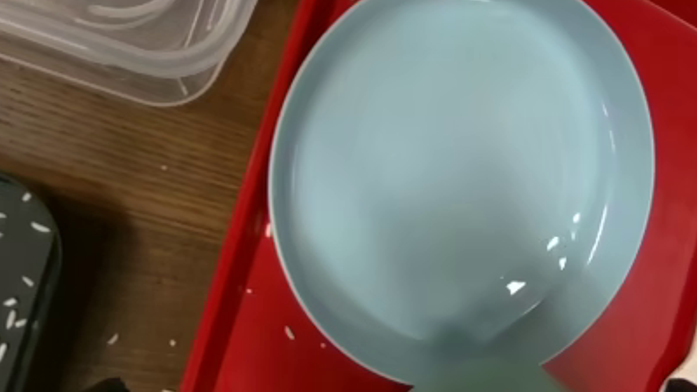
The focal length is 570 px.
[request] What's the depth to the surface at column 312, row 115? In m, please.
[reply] Approximately 0.234 meters
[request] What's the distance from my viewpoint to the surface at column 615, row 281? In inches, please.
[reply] Approximately 10.5 inches
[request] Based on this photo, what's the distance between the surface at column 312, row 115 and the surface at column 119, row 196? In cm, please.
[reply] Approximately 8.1 centimeters
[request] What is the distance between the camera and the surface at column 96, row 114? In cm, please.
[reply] Approximately 22.0 centimeters
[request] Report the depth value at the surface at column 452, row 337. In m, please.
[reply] Approximately 0.265 meters
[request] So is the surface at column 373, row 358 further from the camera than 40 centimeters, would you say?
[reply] No
